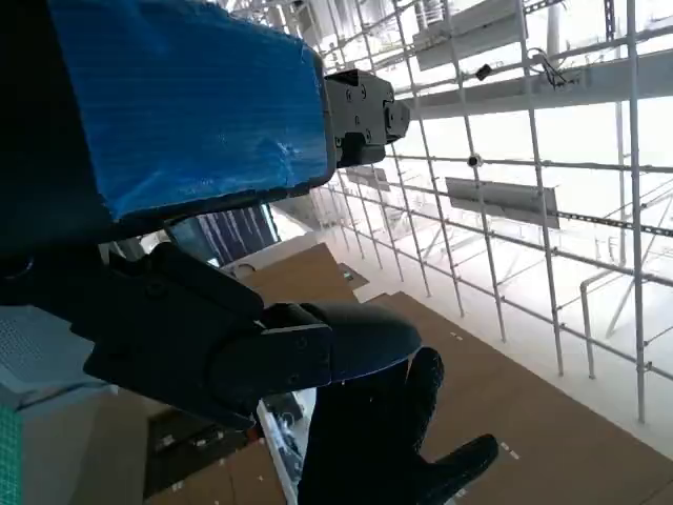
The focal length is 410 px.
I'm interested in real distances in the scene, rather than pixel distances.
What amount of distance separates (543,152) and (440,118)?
855mm

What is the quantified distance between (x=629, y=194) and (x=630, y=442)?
1.197 m

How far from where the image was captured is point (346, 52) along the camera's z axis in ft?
12.018

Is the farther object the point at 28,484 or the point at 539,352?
the point at 539,352

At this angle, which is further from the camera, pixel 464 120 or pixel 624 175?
pixel 464 120

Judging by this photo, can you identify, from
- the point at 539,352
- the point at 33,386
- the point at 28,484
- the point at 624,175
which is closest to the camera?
the point at 33,386

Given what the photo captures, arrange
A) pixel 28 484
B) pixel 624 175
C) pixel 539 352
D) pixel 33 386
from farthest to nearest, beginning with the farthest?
pixel 539 352, pixel 624 175, pixel 28 484, pixel 33 386

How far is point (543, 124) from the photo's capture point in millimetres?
2320

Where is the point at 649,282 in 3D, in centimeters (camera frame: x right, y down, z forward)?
(171.7, 14.9, 223.1)

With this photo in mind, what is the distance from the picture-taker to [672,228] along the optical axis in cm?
202.0

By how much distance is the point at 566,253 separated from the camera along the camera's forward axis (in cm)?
257.5

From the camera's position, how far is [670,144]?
1827 mm

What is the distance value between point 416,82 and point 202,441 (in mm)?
2798

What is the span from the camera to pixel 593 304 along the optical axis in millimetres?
2551

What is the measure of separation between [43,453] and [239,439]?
0.971m

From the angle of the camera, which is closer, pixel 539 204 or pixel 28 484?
pixel 28 484

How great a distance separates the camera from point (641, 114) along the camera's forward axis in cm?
185.5

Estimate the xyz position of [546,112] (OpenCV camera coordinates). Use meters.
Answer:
(1.172, -0.795, 2.272)

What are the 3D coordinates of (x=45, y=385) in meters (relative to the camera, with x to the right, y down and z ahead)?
(-0.620, 0.279, 0.874)

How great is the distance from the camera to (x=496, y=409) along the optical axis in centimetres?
213.7

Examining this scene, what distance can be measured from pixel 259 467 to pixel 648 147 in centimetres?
241.3

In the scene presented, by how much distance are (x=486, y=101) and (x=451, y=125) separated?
431 mm

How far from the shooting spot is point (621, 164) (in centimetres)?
204.5
